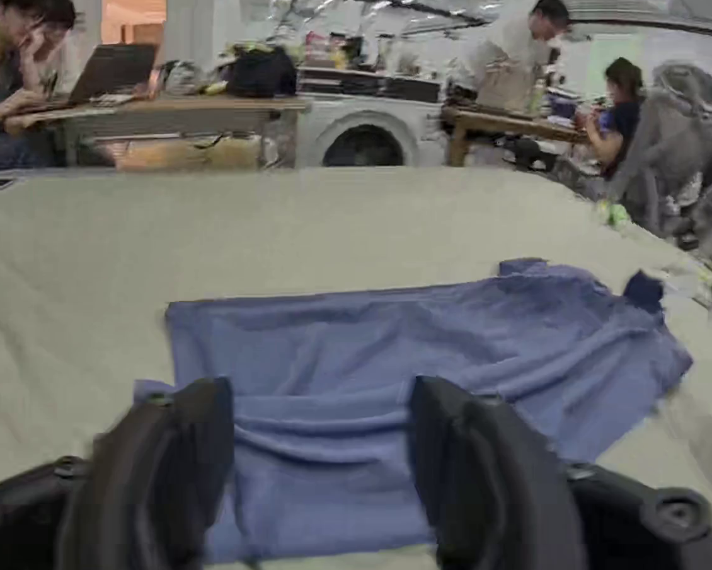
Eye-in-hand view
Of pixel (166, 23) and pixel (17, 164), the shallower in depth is pixel (17, 164).
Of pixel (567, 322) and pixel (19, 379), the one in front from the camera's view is pixel (19, 379).
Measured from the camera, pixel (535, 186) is 106.3cm away.
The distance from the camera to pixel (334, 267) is 50.5cm.
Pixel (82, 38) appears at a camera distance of 349.8cm.
